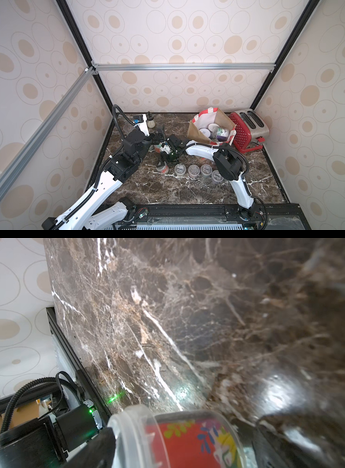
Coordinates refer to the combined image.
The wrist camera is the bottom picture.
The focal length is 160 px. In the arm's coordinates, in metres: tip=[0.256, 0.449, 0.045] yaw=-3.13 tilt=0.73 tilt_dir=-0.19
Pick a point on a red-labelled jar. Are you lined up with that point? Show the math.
Red-labelled jar: pixel (186, 453)
Where the gripper would land if lowered vertically: (185, 434)
Gap right in the image ≈ 0.010 m
Gap up in the image ≈ 0.003 m
Image right, in the arm's axes = (cos(yaw), sin(yaw)) = (cos(-3.13), sin(-3.13)) = (-1.000, -0.012)
Image up, in the arm's axes = (-sin(yaw), cos(yaw)) = (0.012, -1.000)
Move = gap right * image right + gap up * image up = 0.010 * (-1.000, -0.012) + 0.003 * (0.012, -1.000) = (-0.010, -0.003) m
Goal = tip + move = (0.256, 0.449) + (-0.010, -0.003) = (0.246, 0.446) m
Length of the move = sqrt((-0.010)^2 + (-0.003)^2) = 0.010 m
Lined up (within 0.02 m)? 0.010 < 0.02, so yes
